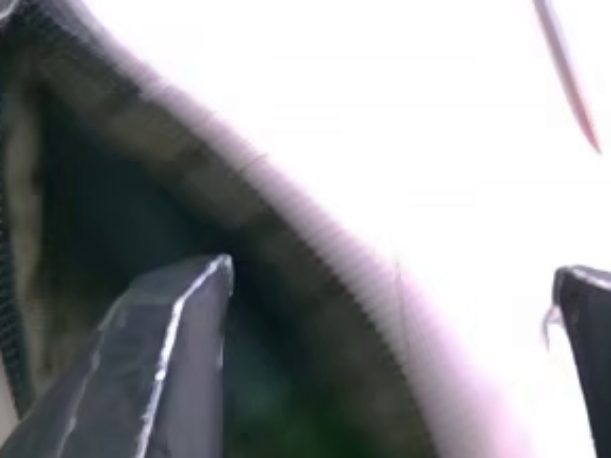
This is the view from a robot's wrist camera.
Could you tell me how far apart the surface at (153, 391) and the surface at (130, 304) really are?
Roughly 1.3 centimeters

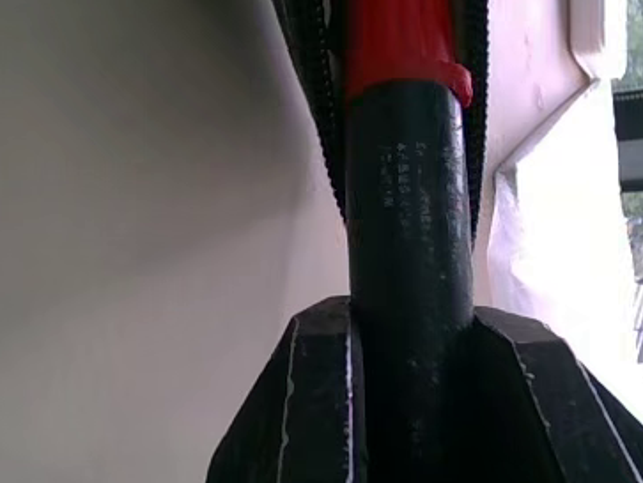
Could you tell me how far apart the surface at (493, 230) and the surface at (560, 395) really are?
Roughly 24.8 centimeters

